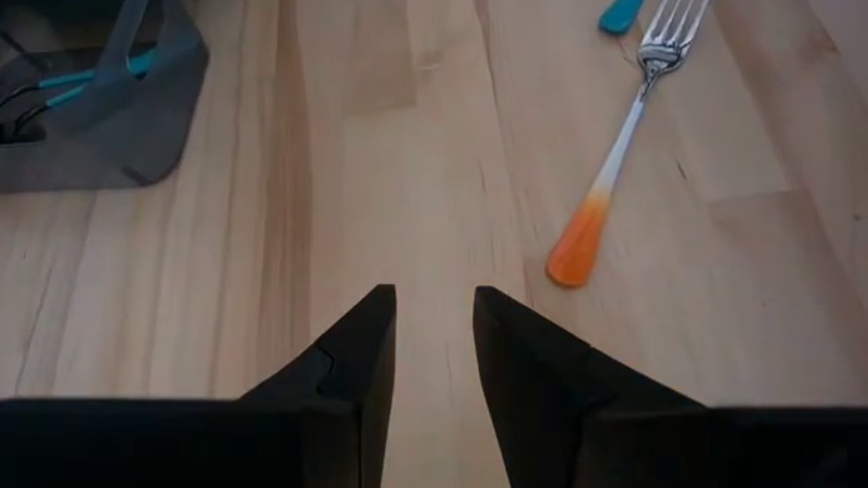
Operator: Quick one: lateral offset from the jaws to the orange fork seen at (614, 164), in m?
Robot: 0.103 m to the right
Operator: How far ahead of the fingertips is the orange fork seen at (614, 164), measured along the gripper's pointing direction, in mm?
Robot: About 154 mm
